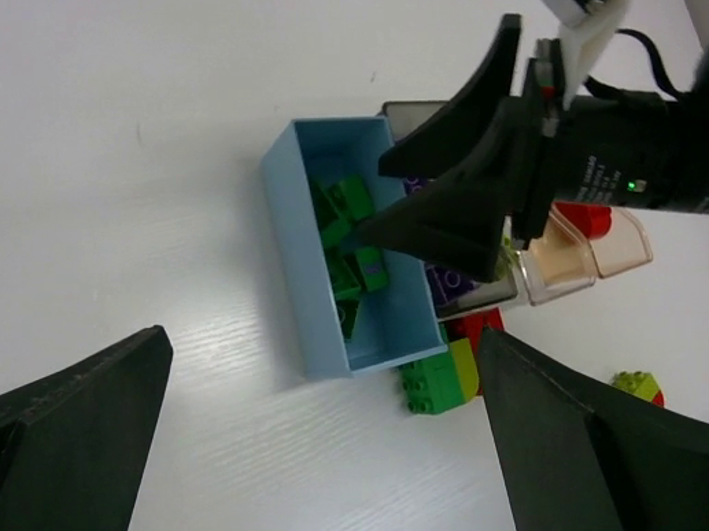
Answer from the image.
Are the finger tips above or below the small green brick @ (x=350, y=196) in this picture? below
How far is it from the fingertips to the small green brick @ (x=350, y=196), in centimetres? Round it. 25
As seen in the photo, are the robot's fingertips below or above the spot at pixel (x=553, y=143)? below
